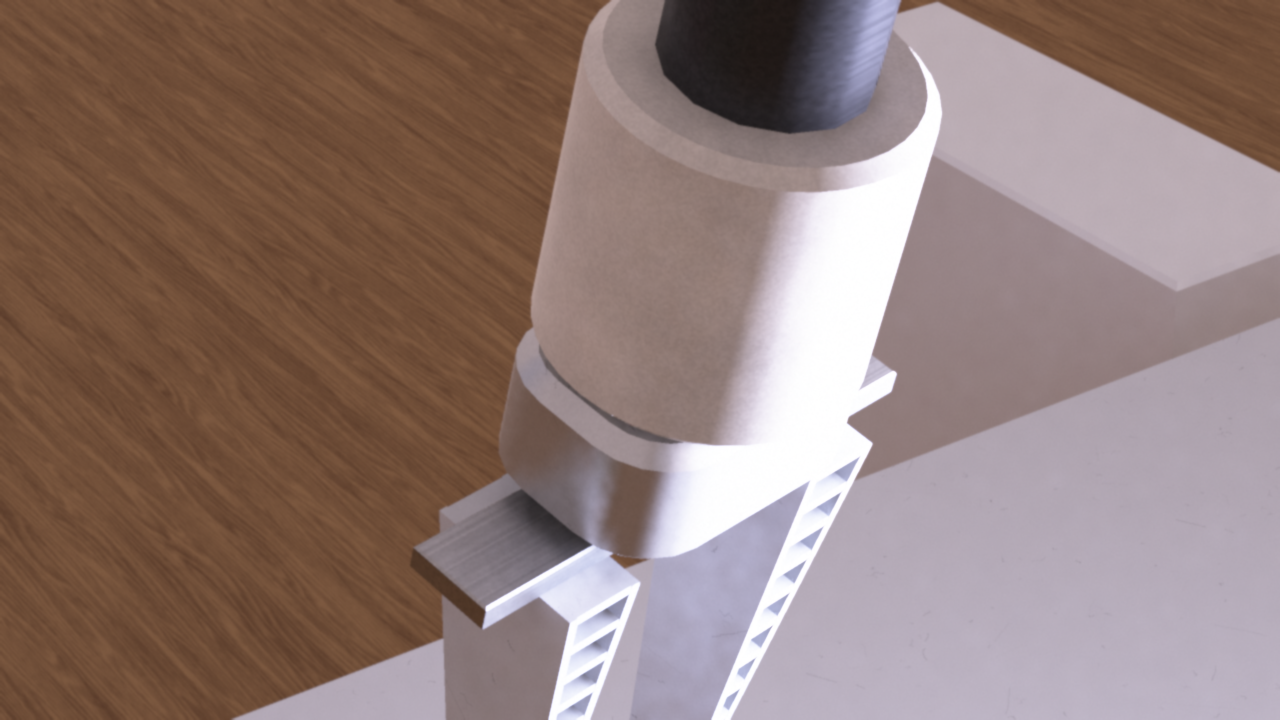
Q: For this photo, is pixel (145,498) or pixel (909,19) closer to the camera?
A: Pixel (909,19).
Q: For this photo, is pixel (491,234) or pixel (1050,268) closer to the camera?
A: Pixel (1050,268).
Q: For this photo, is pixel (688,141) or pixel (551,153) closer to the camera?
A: Pixel (688,141).
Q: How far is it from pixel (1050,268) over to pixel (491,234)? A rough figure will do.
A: Approx. 4 ft.
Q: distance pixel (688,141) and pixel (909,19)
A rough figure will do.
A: Approx. 6 ft.
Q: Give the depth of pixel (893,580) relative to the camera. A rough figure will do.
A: Approx. 5 ft.
